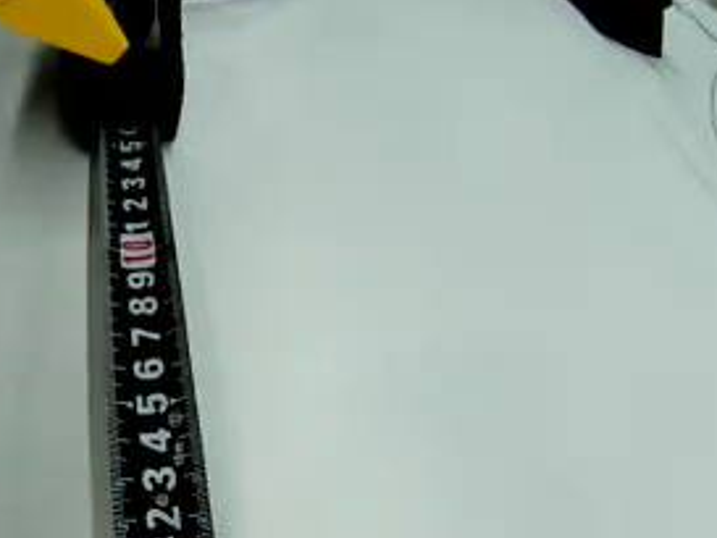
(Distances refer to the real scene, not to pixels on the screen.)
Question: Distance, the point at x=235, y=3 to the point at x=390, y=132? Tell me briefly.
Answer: That's roughly 12.2 centimetres.

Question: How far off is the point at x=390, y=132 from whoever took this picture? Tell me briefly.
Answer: It's about 24.4 centimetres away.

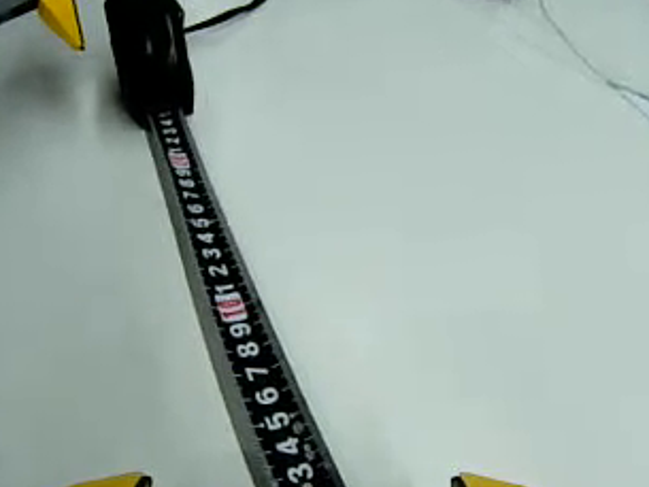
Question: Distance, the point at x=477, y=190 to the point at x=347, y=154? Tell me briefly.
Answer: That's roughly 7.5 centimetres.

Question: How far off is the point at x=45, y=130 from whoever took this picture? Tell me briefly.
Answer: It's about 26.6 centimetres away.

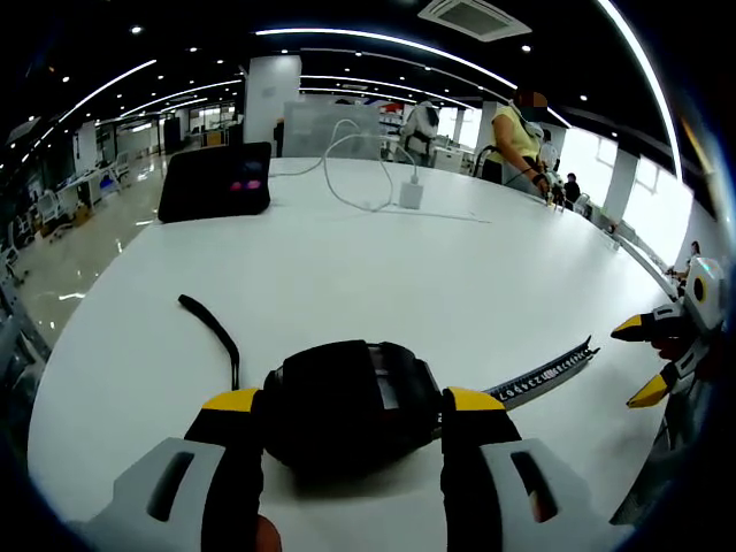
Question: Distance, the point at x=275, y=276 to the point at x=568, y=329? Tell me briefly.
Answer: That's roughly 39.6 centimetres.

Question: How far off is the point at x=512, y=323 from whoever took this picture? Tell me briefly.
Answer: It's about 24.5 centimetres away.

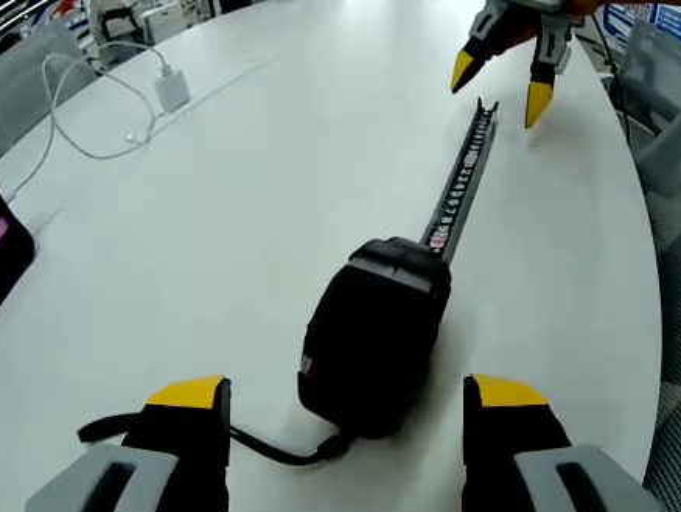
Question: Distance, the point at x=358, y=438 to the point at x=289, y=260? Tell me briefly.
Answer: That's roughly 13.0 centimetres.

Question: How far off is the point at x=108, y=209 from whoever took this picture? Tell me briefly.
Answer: It's about 29.4 centimetres away.

